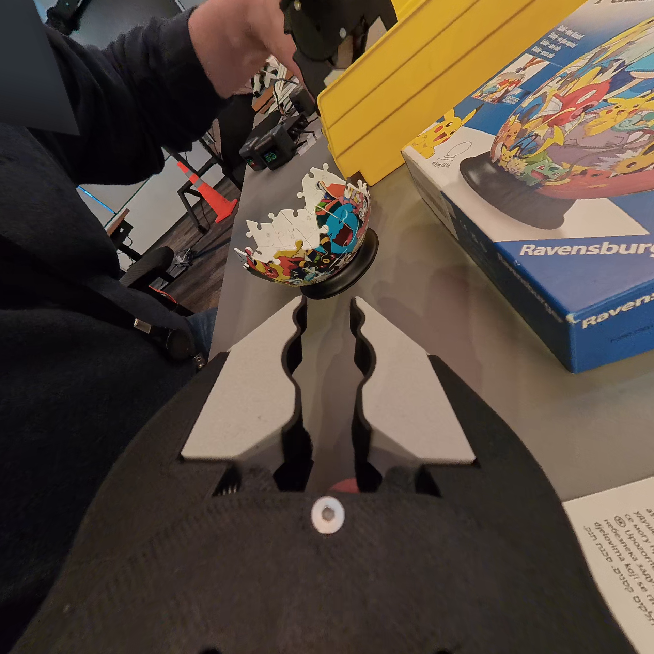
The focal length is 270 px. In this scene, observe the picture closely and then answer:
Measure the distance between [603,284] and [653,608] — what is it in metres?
0.098

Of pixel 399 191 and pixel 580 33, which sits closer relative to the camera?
pixel 580 33

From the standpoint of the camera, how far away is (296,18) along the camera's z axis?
237 millimetres

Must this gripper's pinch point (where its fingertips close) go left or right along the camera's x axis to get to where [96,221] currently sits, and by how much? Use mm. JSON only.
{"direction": "left", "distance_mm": 249}

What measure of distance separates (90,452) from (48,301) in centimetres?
12.5

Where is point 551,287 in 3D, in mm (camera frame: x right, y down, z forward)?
(81, -14, 99)

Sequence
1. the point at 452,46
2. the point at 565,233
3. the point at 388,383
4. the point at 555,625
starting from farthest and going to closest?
1. the point at 452,46
2. the point at 565,233
3. the point at 388,383
4. the point at 555,625

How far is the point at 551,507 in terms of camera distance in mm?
55

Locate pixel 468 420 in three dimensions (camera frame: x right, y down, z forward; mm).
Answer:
(37, 25, 72)

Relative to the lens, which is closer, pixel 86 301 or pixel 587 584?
pixel 587 584

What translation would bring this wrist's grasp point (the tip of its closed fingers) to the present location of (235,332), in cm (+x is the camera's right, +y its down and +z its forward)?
(-10.7, 2.1, 16.7)

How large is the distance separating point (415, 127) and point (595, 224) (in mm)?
233

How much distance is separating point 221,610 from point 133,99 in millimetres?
517

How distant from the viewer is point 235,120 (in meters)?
1.784

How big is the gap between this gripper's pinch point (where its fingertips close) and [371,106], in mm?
216

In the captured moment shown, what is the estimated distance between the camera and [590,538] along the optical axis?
0.095 m

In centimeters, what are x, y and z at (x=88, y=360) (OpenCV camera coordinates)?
(-19.9, 2.8, 22.9)

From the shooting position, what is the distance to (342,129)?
0.862 feet

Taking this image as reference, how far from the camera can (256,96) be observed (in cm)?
148.1

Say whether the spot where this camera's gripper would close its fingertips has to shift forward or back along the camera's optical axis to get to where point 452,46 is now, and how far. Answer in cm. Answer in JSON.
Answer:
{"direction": "forward", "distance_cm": 7.6}

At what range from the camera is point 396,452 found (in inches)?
2.57

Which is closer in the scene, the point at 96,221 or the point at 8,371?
the point at 8,371

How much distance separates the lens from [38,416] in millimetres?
190

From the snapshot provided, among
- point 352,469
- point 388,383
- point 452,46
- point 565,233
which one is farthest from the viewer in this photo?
point 452,46

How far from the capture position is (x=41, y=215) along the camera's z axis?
233 millimetres

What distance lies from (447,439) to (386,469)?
0.057ft

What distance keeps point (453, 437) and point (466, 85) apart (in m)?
0.324
